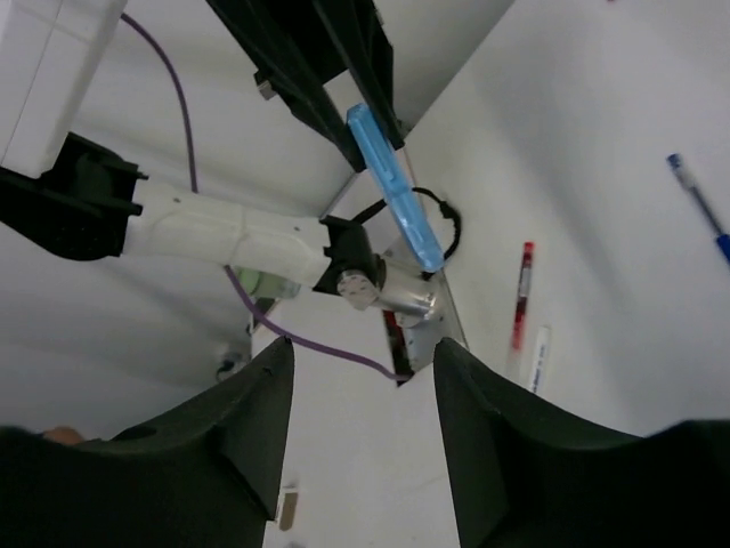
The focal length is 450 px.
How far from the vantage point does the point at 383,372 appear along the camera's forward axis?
2.007ft

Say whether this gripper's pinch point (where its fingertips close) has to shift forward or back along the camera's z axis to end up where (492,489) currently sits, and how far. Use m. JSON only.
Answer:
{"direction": "back", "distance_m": 0.068}

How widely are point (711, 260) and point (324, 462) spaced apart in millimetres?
573

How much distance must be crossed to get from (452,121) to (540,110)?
0.16 meters

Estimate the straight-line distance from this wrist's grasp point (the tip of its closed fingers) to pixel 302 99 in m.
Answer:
0.13

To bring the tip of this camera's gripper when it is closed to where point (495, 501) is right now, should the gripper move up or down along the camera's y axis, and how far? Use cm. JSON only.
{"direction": "down", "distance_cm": 1.8}

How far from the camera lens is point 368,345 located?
0.67 meters

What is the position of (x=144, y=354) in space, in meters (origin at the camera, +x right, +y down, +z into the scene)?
(-0.672, 0.220, 1.309)

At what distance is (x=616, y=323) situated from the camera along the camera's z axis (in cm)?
37.7

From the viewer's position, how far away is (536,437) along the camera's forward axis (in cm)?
6.6

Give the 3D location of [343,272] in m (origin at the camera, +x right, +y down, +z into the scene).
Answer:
(-0.032, -0.008, 0.487)

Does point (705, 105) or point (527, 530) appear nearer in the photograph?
point (527, 530)

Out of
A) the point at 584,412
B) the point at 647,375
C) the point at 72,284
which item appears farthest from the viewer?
the point at 72,284

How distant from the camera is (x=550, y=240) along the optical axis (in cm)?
45.2

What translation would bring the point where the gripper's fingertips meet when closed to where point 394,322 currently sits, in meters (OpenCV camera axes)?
(0.032, 0.038, 0.479)

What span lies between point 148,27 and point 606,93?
1.952ft

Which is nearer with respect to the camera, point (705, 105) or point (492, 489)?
point (492, 489)

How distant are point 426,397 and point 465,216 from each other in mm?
229

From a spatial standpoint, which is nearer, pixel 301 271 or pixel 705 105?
pixel 705 105

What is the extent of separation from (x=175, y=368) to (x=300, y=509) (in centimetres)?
85.5

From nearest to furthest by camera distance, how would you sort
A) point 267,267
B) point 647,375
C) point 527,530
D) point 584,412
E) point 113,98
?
point 527,530, point 647,375, point 584,412, point 267,267, point 113,98

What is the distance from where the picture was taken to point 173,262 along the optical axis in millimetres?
1014

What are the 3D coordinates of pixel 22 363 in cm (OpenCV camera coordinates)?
(-97.7, 23.4, 123.5)

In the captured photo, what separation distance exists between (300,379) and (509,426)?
77.9 centimetres

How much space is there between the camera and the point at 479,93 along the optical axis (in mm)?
598

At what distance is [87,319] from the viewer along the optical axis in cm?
113.4

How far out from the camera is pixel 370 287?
50.3cm
